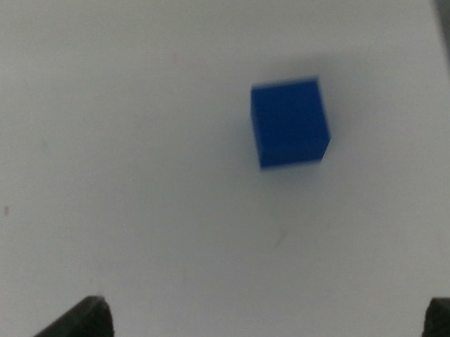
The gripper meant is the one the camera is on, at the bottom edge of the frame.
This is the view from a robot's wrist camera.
(1) Is my end effector aligned on the blue cube at 287,106 inside 4 centimetres?
Solution: yes
(2) Depth reading at the blue cube at 287,106, in cm?
Solution: 36.8 centimetres
